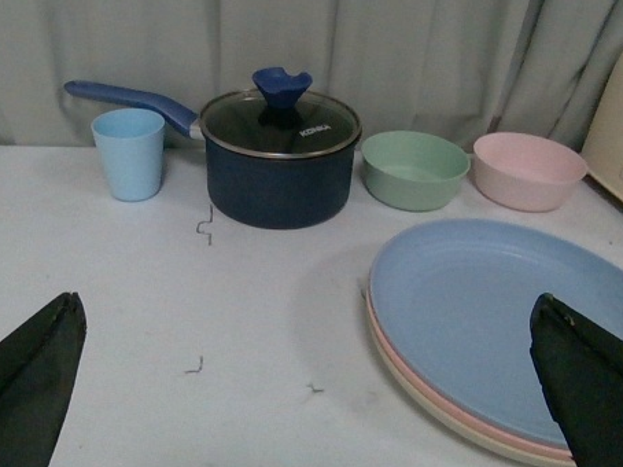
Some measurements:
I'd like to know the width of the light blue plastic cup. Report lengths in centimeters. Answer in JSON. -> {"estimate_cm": 6}
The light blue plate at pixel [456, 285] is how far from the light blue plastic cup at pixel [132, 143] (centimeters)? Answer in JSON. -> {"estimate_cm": 33}
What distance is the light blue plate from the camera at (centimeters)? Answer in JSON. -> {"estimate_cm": 47}
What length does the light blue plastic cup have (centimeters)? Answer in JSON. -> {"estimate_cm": 10}
